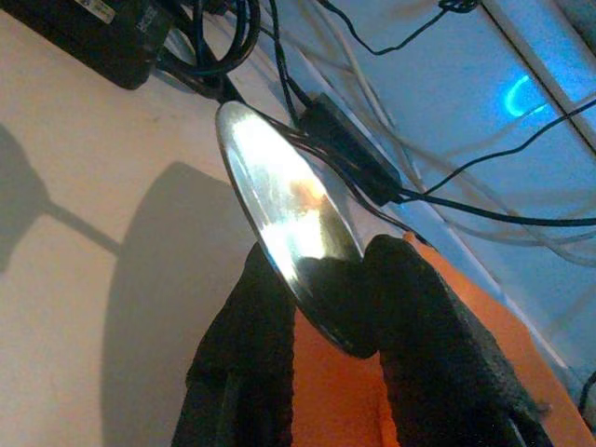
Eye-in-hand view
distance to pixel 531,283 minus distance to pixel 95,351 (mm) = 338
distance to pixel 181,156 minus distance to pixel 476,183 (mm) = -206
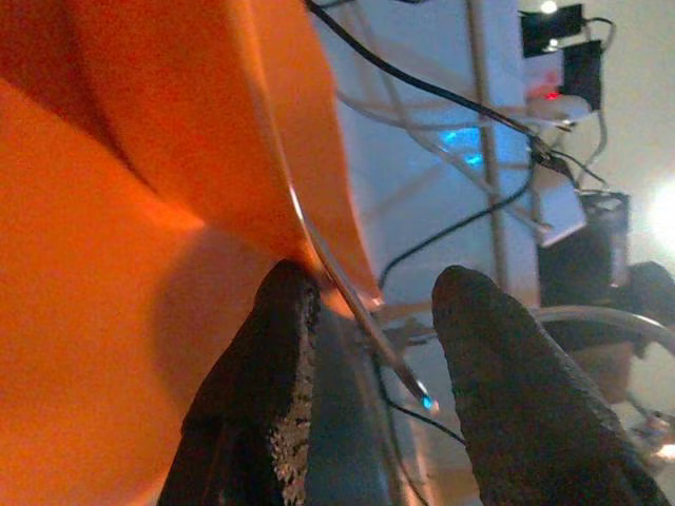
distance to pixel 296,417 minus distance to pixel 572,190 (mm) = -390
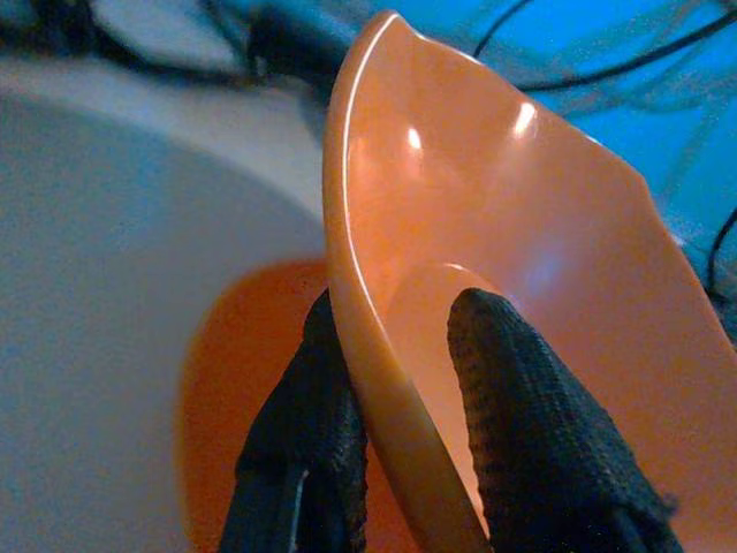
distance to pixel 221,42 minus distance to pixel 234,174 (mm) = 94
